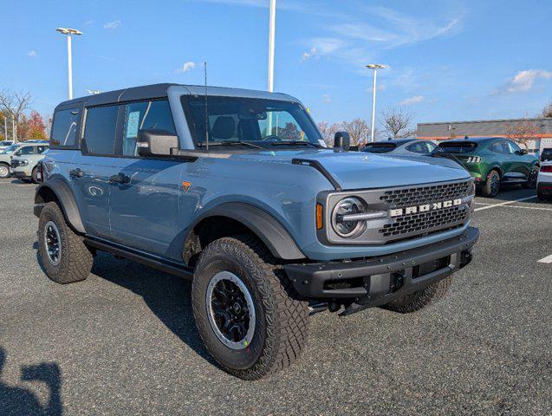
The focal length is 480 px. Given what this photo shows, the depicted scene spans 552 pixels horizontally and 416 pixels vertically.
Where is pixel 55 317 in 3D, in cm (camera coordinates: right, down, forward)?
(-194, 97, 423)

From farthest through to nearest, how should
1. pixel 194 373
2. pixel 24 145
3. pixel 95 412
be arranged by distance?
pixel 24 145 → pixel 194 373 → pixel 95 412

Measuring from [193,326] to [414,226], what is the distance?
201 centimetres

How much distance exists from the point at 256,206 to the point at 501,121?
62.6 meters

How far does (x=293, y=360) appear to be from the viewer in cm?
298

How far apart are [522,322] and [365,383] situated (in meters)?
1.85

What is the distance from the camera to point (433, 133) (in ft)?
208

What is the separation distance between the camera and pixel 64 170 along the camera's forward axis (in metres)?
5.13

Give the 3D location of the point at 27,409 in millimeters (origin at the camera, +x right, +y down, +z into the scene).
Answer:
(-1433, 1161, 2764)

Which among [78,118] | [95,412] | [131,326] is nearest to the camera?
[95,412]

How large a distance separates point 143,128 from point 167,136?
79 cm

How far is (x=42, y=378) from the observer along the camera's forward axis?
314cm

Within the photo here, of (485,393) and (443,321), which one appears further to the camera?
(443,321)

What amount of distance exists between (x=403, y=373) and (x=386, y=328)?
80cm

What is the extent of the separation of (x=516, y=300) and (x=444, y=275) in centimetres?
190

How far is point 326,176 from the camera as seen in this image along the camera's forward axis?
2.78 metres

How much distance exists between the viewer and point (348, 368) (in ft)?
10.7

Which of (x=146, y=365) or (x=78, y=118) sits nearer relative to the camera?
(x=146, y=365)

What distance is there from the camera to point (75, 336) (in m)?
3.80

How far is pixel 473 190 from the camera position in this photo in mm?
3945

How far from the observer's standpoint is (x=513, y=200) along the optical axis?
42.7 feet

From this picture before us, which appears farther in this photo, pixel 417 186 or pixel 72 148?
pixel 72 148

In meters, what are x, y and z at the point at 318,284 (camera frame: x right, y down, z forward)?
(0.24, 0.43, 2.68)
